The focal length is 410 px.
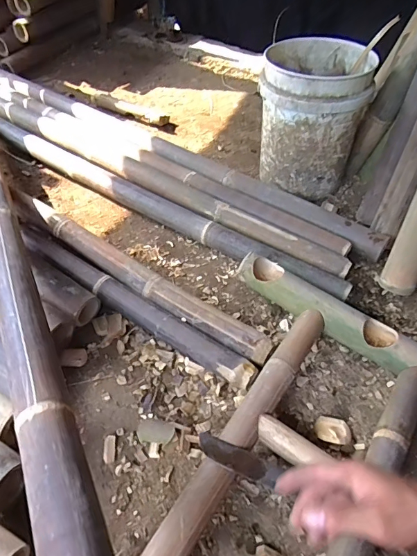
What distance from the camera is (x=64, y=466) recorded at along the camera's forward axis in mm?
466

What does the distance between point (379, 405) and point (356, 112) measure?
0.717 m

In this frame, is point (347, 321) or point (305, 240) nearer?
point (347, 321)

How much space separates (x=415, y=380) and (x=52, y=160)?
1.153 metres

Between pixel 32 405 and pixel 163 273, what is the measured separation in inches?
21.10

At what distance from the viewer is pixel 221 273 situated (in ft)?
3.363

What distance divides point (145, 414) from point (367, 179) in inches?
38.27

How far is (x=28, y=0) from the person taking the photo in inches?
59.65

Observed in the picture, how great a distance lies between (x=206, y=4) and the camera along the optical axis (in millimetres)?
1943

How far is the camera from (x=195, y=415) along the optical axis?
0.785 metres

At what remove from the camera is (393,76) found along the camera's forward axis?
1.058 meters

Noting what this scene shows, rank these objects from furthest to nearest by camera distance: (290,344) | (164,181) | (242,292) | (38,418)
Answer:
1. (164,181)
2. (242,292)
3. (290,344)
4. (38,418)

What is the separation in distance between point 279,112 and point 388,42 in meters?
0.833

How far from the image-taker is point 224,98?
5.221 ft

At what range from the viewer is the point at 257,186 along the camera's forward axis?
1.158m

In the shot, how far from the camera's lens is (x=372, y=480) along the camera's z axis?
35.3 cm

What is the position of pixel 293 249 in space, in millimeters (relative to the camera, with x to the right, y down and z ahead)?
(212, -70, 1019)

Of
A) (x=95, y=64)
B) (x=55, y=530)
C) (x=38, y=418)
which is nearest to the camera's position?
(x=55, y=530)

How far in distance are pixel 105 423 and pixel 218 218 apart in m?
0.586

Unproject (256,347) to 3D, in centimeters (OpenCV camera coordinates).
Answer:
(9.7, 14.0, 82.1)

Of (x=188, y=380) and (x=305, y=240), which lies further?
(x=305, y=240)

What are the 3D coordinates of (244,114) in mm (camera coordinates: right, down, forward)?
(135, -620, 1545)

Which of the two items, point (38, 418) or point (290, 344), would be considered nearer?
point (38, 418)
